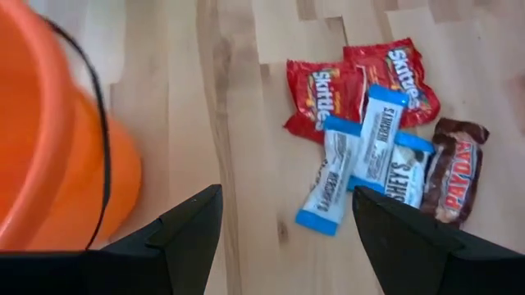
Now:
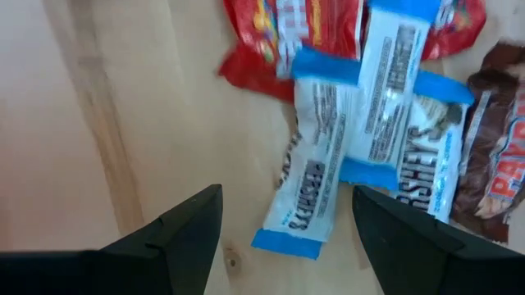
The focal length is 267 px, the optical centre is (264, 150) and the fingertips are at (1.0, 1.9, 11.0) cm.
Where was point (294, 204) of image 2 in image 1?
[320, 195]
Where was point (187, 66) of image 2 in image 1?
[268, 123]
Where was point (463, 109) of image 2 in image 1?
[425, 154]
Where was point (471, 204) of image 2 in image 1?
[430, 210]
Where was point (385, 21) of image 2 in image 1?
[376, 104]
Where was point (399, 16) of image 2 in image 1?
[384, 102]
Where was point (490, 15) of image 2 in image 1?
[444, 104]
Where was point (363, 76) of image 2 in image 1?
[363, 131]
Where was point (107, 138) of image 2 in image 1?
[222, 151]
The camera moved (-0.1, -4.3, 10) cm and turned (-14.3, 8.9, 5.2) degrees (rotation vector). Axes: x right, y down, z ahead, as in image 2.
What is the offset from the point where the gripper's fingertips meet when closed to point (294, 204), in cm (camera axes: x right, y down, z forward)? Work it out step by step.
Same point in image 1: (320, 195)
Lens distortion: small
Corrected for the turn = (320, 195) rotated by (14.3, -8.9, -5.2) degrees = (278, 124)
Parallax in y = 124 − 204 = -80 px
Pixels from centre = 124 − 150 = -26 px
Depth = (focal length × move down − pixels from centre × move ahead) ÷ parallax = (267 × (-4.3) − (-26) × 10) ÷ (-80) = (-1148.1 − (-260)) ÷ (-80) = -888.1 ÷ (-80) = 11.1 cm
Right of the camera = (x − centre x) × depth ÷ focal length = (294 − 264) × 11.1 ÷ 267 = 1.2 cm
Down from the camera = (y − centre y) × depth ÷ focal length = (204 − 150) × 11.1 ÷ 267 = 2.2 cm
From the fingertips = (right, down, depth) − fingertips = (1.2, 2.2, 11.1) − (1.0, 1.9, 11.0) = (0.2, 0.3, 0.1) cm
Between the fingers? yes
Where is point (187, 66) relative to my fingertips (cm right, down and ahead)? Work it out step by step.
Same point in image 1: (268, 123)
Lens distortion: small
Corrected for the turn = (268, 123) rotated by (14.3, -8.9, -5.2) degrees = (219, 53)
Parallax in x = 219 − 187 = 32 px
Pixels from centre = 219 − 264 = -45 px
Depth = (focal length × move right − pixels from centre × move ahead) ÷ parallax = (267 × (-0.1) − (-45) × 10) ÷ 32 = (-26.7 − (-450)) ÷ 32 = 423.3 ÷ 32 = 13.2 cm
Right of the camera = (x − centre x) × depth ÷ focal length = (187 − 264) × 13.2 ÷ 267 = -3.8 cm
Down from the camera = (y − centre y) × depth ÷ focal length = (66 − 150) × 13.2 ÷ 267 = -4.2 cm
From the fingertips = (right, down, depth) − fingertips = (-3.8, -4.2, 13.2) − (1.0, 1.9, 11.0) = (-4.8, -6.1, 2.2) cm
Between the fingers? no
